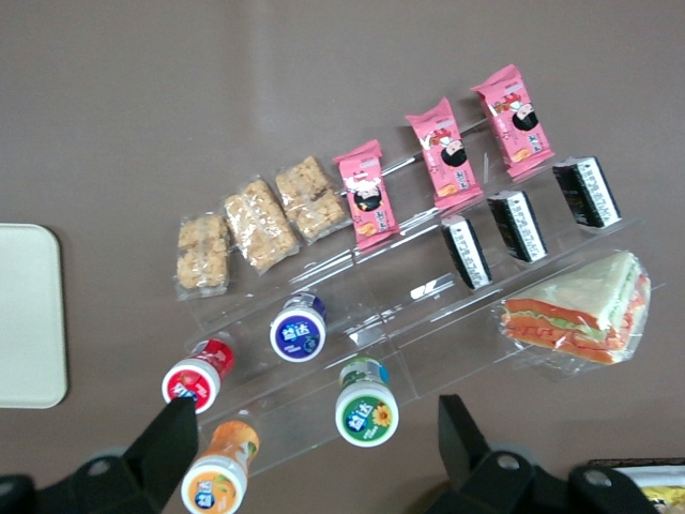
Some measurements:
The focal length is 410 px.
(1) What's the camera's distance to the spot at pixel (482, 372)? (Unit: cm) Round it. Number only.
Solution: 59
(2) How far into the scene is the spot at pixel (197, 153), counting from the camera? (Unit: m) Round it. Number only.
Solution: 0.56
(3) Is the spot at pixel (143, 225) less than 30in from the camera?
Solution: yes
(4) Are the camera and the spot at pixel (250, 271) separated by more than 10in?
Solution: yes
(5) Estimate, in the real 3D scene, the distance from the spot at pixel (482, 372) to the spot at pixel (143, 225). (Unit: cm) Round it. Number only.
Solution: 52
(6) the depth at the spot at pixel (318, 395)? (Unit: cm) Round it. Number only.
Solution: 60
